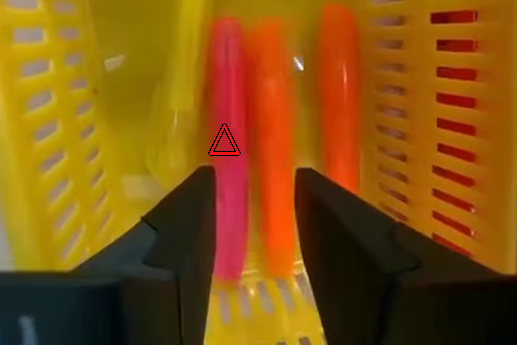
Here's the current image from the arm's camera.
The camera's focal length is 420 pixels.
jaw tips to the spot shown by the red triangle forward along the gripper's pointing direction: 2.1cm.
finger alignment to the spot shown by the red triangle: Left by 1.0cm / up by 0.5cm.
